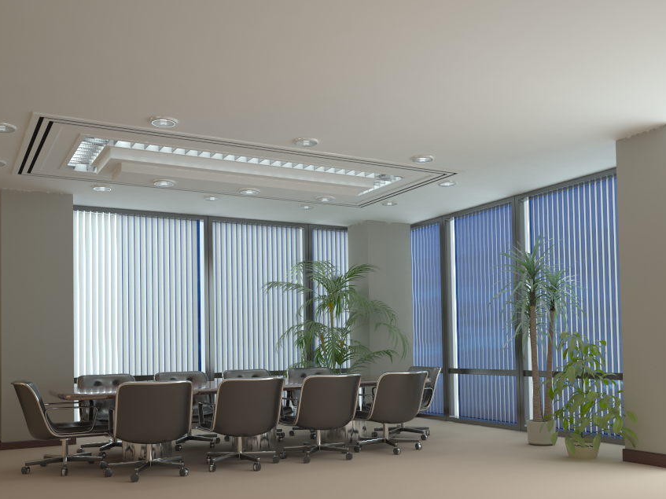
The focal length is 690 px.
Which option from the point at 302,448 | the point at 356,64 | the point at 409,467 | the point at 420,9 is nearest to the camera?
the point at 420,9

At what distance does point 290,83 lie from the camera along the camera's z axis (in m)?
5.20

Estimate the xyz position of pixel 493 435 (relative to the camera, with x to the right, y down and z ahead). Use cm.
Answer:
(196, 227, 828)

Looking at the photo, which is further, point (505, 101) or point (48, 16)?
point (505, 101)

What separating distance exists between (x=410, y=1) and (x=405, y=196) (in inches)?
201

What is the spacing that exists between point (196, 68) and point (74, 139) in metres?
2.09

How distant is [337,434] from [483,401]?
275cm

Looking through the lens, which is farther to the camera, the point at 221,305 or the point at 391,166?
the point at 221,305

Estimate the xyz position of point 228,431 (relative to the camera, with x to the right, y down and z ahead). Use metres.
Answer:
(-0.95, 1.66, 6.19)

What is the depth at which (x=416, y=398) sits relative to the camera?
7.19 metres

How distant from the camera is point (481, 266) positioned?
9784 mm

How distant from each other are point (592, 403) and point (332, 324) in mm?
4058

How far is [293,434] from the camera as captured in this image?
8.59m

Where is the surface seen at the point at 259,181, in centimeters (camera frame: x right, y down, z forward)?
(-78, -71, 754)

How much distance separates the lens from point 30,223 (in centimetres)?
832

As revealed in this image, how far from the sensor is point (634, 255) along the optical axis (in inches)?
254

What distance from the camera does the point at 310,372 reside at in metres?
9.02

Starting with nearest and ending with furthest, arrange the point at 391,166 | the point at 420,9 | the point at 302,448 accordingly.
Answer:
the point at 420,9
the point at 302,448
the point at 391,166

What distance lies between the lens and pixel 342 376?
21.6ft

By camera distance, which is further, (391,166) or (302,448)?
(391,166)

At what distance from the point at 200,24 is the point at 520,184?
5.22m

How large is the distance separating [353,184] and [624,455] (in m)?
4.00

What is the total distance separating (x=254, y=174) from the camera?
738cm
